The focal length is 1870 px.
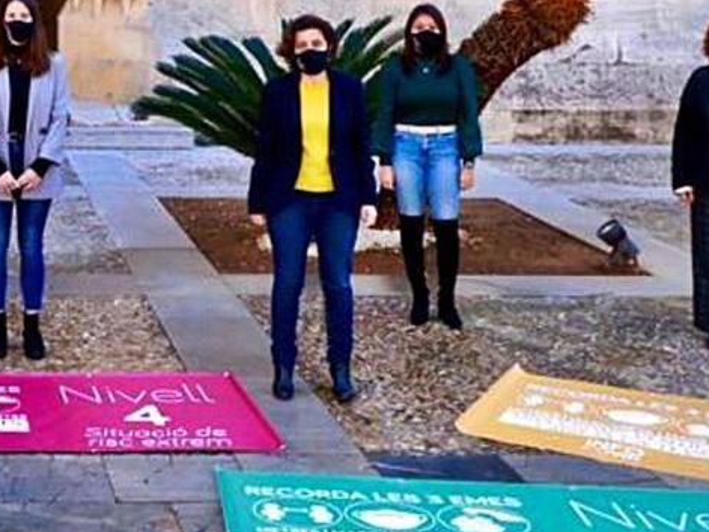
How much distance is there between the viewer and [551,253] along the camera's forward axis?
12.4 meters

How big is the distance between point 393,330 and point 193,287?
1.49 meters

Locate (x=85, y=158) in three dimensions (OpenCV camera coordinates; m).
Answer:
(-2.50, -0.99, 17.20)

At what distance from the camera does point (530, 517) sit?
6.35 m

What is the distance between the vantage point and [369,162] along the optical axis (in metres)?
8.23

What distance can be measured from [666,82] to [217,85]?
29.5ft

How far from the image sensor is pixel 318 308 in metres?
10.3

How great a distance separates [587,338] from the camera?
972 centimetres

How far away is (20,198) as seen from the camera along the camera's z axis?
28.6 feet

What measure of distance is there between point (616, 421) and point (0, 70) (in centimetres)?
324

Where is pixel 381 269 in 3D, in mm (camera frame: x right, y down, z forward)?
(166, 18, 11705)

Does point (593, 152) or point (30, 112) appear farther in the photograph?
point (593, 152)

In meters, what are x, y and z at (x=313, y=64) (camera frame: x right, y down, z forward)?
(-0.17, -0.87, 8.09)

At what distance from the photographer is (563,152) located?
62.6 ft

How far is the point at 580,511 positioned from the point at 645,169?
11.6 metres

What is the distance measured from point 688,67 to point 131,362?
12.6 meters

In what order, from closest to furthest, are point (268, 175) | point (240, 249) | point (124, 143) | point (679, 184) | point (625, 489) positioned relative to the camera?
1. point (625, 489)
2. point (268, 175)
3. point (679, 184)
4. point (240, 249)
5. point (124, 143)

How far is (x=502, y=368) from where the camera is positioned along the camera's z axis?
8.88 meters

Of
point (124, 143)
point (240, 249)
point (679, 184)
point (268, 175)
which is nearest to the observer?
point (268, 175)

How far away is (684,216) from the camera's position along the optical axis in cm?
1439

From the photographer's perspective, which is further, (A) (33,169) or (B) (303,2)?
(B) (303,2)

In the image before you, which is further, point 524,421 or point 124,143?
point 124,143

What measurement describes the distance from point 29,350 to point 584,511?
10.7 feet
